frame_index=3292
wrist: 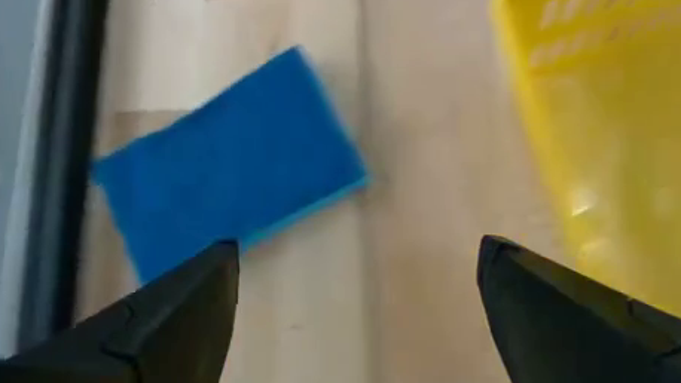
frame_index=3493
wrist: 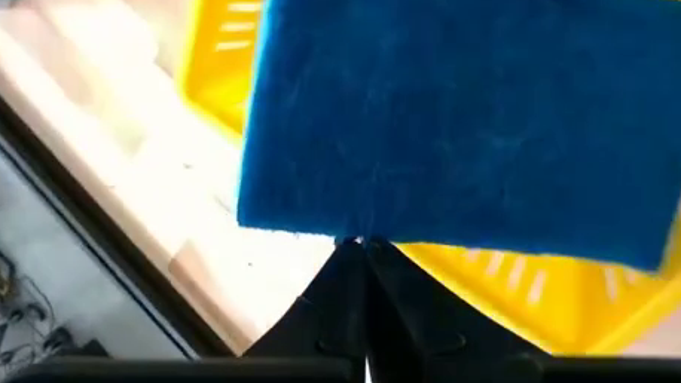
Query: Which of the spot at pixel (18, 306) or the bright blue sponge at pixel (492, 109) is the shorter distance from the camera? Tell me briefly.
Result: The closer one is the bright blue sponge at pixel (492, 109).
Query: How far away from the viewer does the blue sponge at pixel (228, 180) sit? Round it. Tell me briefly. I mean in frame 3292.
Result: Around 18 cm.
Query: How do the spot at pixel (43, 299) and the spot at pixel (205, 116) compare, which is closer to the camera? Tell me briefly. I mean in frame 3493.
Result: The spot at pixel (205, 116), I think.
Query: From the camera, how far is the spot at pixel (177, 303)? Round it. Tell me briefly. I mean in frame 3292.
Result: 7 cm.
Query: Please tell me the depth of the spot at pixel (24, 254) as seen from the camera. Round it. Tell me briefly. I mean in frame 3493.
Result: Roughly 230 cm from the viewpoint.
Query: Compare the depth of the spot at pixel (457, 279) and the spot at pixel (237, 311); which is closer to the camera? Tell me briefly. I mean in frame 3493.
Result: The spot at pixel (457, 279) is nearer.
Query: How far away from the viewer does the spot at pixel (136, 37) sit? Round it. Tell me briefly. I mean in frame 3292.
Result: Somewhere near 22 cm.
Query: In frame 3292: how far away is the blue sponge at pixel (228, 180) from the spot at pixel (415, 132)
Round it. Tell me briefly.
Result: Around 8 cm.
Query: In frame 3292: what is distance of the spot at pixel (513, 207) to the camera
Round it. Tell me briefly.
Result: It's roughly 18 cm from the lens.
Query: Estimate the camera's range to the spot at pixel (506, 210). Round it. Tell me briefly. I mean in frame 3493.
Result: That's 10 cm.
